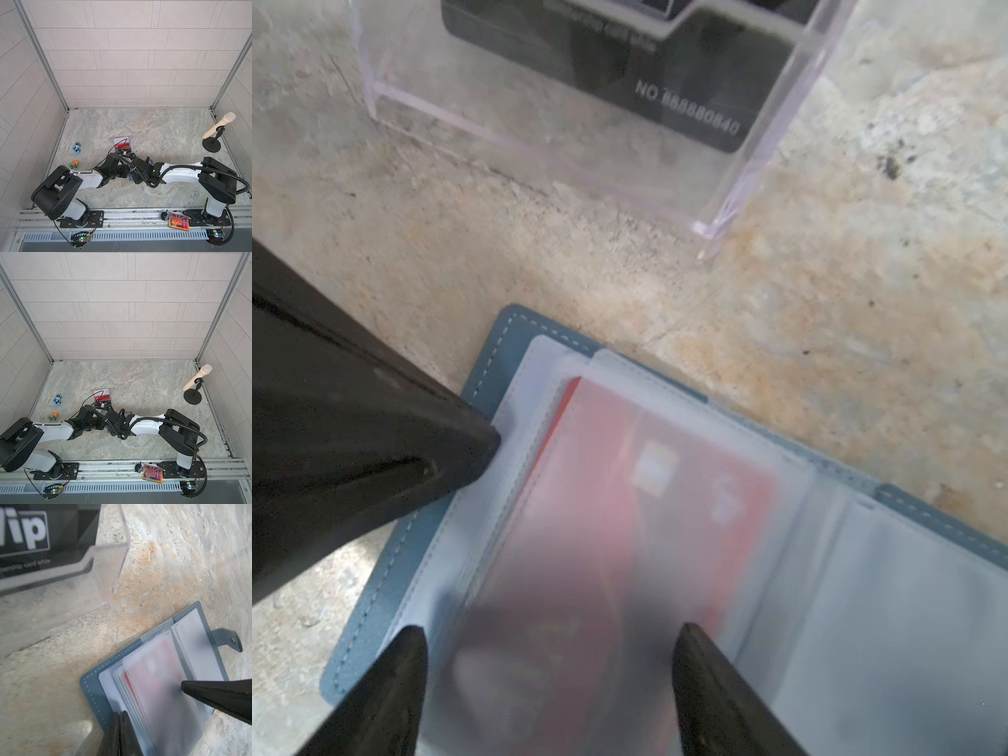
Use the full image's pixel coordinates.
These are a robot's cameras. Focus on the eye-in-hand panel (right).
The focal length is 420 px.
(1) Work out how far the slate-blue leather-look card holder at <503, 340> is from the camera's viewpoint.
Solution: I'd estimate 10.9 centimeters.
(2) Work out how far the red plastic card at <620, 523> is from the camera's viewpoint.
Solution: I'd estimate 9.8 centimeters.
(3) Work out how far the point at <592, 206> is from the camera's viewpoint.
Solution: I'd estimate 11.9 centimeters.
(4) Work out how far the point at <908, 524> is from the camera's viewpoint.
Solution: I'd estimate 11.2 centimeters.
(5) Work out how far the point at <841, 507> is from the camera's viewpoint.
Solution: I'd estimate 10.9 centimeters.
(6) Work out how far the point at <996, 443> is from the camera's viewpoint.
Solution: I'd estimate 12.9 centimeters.
